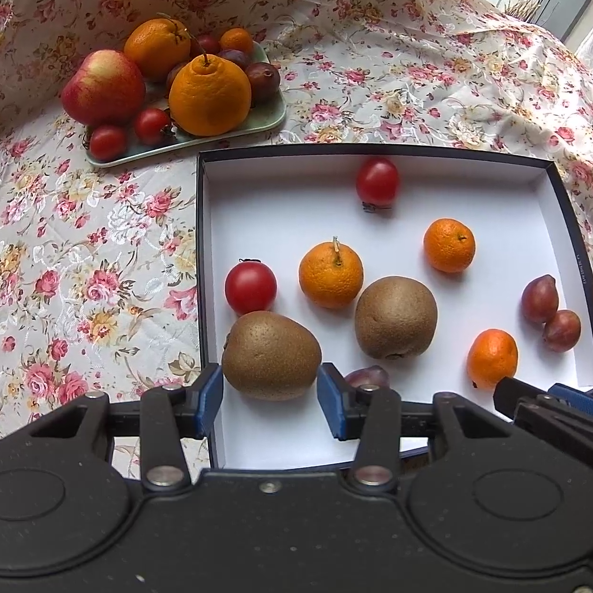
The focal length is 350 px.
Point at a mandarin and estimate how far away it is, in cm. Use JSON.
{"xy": [332, 267], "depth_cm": 21.3}
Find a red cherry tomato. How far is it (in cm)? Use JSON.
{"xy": [250, 282], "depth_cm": 21.6}
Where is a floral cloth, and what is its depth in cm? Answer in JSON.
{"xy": [42, 278], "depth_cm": 24.3}
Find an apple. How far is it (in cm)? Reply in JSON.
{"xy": [105, 91], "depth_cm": 23.0}
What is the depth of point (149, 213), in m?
0.26
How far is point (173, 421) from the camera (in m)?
0.08
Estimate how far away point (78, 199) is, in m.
0.27
